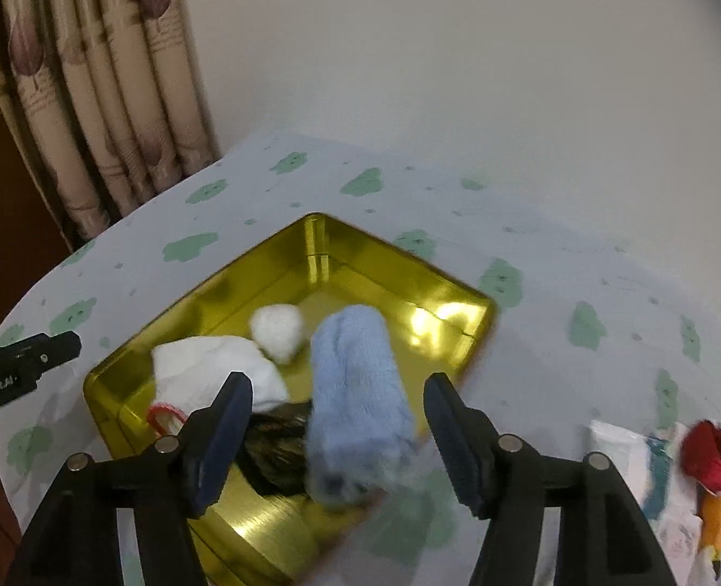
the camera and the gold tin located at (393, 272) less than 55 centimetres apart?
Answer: Yes
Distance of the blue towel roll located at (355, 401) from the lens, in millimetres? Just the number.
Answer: 155
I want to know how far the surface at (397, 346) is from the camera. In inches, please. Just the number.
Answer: 9.6
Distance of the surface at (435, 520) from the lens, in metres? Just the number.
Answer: 0.159
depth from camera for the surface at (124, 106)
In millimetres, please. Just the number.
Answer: 482
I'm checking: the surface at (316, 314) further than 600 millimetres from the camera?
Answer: No
